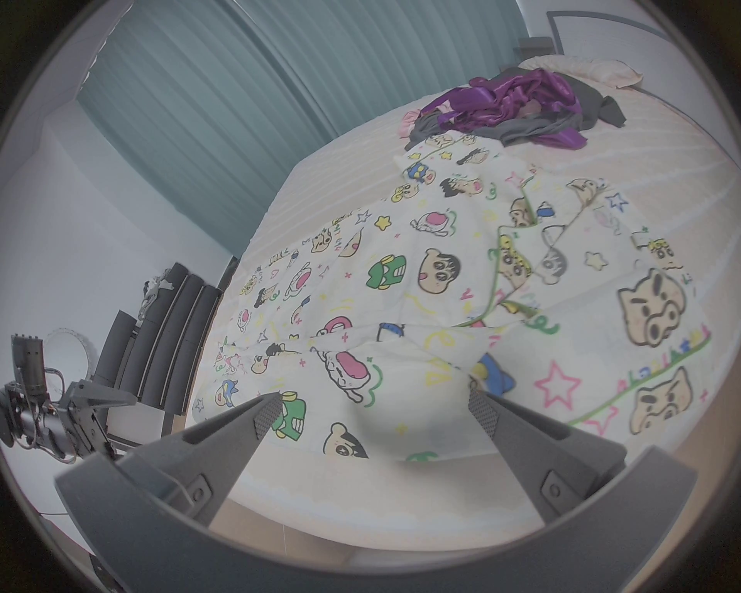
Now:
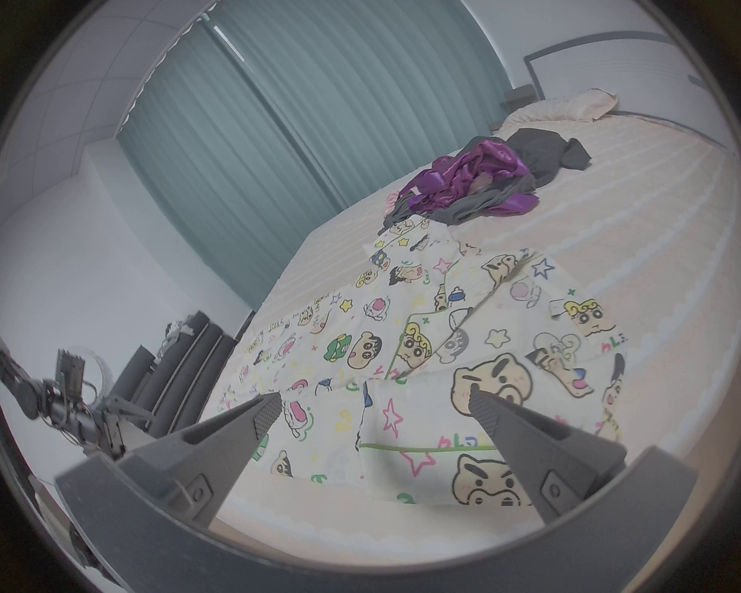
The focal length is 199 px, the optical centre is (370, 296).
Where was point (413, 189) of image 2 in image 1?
[441, 107]
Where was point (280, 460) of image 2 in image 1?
[337, 438]
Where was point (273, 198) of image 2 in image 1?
[252, 129]
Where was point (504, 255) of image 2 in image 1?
[584, 179]
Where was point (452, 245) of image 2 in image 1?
[519, 161]
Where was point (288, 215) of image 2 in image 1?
[270, 147]
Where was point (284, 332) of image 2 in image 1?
[292, 263]
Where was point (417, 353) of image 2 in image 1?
[517, 272]
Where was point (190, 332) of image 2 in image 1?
[169, 287]
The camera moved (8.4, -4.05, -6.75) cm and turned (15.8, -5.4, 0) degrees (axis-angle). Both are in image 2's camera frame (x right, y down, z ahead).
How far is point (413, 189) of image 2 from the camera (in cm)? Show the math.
Match in image 1: (441, 107)
Lens distortion: too large to triangulate
Depth ≈ 49.7 cm
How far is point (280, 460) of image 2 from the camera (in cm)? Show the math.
Match in image 1: (337, 438)
Lens distortion: too large to triangulate
Depth ≈ 16.6 cm
